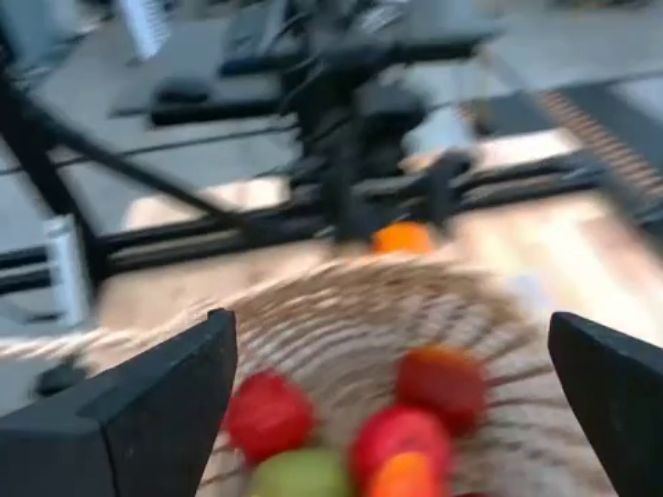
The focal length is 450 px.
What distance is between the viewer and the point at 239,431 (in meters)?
0.37

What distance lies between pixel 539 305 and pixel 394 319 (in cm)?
22.3

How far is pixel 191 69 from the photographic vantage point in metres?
0.97

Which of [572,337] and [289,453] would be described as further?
[289,453]

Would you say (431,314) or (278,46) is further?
(278,46)

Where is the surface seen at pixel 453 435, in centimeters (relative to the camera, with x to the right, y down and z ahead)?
(10.6, 16.1, 37.6)

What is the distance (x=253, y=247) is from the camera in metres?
0.64

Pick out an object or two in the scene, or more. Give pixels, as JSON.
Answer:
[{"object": "basket", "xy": [333, 311]}]

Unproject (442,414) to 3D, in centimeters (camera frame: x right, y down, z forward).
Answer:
(9.2, 13.7, 36.0)

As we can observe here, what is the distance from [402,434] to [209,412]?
10.53 inches

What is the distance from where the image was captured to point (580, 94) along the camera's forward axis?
8.627 feet

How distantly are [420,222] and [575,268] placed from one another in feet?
0.89

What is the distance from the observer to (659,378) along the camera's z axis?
0.229 feet

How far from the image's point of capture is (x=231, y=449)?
15.41 inches

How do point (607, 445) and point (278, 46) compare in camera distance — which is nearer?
point (607, 445)

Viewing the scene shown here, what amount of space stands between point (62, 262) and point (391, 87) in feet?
1.44

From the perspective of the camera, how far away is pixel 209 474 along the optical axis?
14.99 inches

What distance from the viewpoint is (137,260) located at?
0.63 meters
